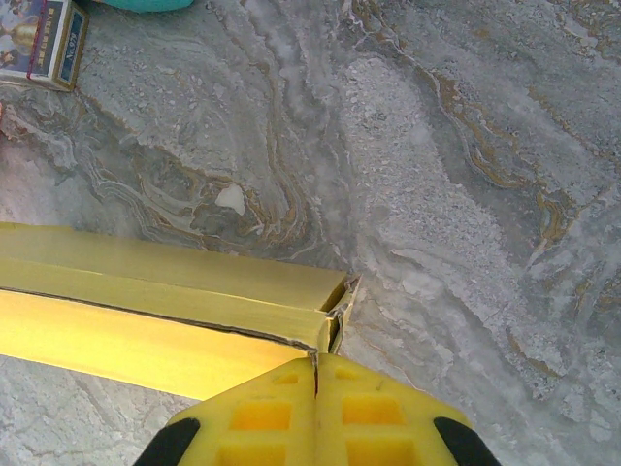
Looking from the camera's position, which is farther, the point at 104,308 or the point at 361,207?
the point at 361,207

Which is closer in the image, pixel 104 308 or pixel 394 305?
pixel 104 308

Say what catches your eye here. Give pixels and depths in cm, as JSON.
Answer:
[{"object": "small printed card box", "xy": [44, 44], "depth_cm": 26.0}]

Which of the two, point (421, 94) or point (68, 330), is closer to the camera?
point (68, 330)

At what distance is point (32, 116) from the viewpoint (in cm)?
28.1

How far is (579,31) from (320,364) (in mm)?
260

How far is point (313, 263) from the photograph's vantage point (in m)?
0.242

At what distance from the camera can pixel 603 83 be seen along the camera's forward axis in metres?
0.222

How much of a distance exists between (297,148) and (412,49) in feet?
0.316

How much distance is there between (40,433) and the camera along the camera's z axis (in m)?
0.265

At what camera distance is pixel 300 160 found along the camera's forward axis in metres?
0.247

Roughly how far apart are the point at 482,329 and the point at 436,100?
0.469 feet

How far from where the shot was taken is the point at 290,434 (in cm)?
6.0

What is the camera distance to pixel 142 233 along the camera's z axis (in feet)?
0.858

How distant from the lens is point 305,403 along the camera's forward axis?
0.226 ft

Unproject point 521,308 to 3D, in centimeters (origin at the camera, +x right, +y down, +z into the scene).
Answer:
(12.4, 4.4, 22.2)

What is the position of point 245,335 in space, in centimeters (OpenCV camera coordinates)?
(-1.7, 2.5, 9.4)

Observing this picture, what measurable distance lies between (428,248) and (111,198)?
21.9 cm
